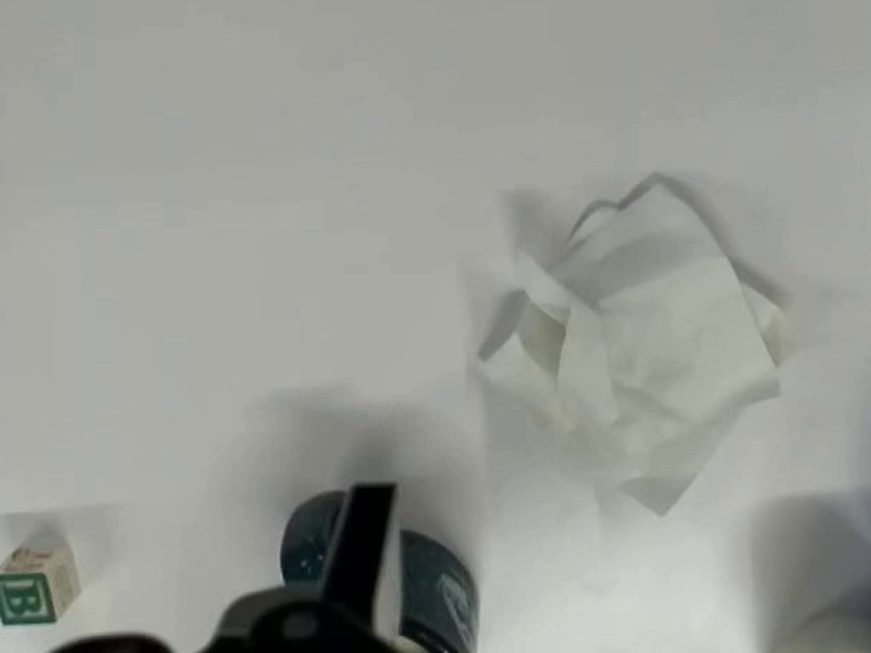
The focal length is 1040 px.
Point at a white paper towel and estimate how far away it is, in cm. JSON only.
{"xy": [641, 352], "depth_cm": 51.0}
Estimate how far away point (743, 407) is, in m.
0.52
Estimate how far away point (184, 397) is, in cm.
53.7
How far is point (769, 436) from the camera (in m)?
0.53
